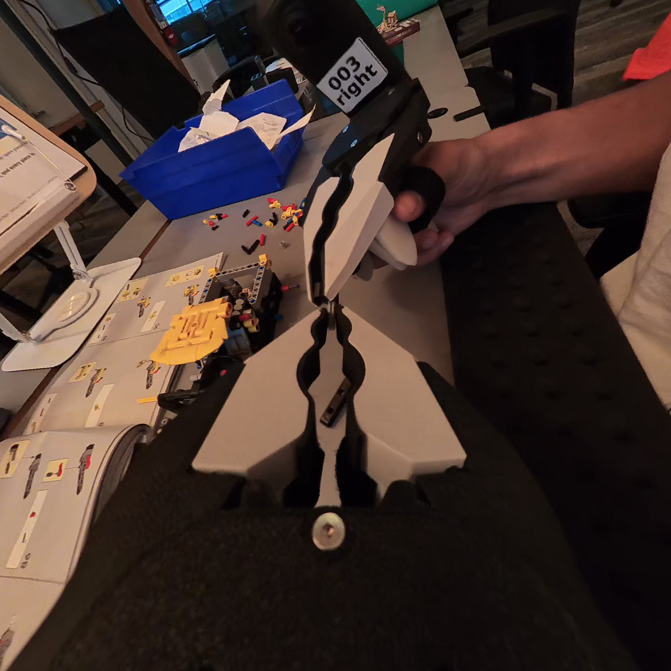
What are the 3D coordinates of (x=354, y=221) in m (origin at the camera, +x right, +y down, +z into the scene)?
(0.010, -0.059, 0.145)

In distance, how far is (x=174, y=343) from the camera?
0.230 metres

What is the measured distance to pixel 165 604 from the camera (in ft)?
0.136

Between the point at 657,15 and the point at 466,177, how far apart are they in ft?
10.605

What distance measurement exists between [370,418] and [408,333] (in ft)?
0.577

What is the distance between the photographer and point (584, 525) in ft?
0.423

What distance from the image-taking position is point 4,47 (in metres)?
2.999

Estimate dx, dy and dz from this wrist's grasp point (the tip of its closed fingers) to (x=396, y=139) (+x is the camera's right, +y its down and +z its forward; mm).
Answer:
(33, -92, 0)

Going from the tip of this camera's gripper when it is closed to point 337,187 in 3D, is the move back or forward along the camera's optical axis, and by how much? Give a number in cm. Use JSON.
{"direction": "forward", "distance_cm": 2.6}

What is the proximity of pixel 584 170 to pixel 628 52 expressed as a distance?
2.644 meters

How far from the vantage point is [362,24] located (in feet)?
0.536

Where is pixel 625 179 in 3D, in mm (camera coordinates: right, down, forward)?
(241, -130, 234)

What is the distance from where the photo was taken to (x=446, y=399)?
82 millimetres

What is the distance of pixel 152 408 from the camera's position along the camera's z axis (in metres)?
0.279

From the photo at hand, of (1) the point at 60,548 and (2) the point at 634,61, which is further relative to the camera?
(2) the point at 634,61

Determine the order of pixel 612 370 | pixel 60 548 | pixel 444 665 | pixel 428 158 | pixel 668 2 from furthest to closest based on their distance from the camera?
pixel 668 2
pixel 60 548
pixel 428 158
pixel 612 370
pixel 444 665

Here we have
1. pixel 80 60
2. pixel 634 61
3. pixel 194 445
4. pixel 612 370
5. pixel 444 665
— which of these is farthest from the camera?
pixel 634 61

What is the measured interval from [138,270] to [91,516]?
0.412 meters

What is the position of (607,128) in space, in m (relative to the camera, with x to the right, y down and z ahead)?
(0.214, -0.163, 0.222)

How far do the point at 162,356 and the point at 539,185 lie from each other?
347 mm

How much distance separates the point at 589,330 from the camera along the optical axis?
17.7 centimetres

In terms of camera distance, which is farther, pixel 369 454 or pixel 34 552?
pixel 34 552

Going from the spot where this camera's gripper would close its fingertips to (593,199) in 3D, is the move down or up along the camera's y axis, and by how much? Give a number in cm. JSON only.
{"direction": "up", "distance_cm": 12.9}

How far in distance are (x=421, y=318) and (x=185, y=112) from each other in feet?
5.167

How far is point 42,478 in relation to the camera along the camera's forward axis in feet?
0.845

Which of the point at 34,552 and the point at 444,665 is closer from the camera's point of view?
the point at 444,665

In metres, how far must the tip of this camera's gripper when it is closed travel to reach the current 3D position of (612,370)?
0.162
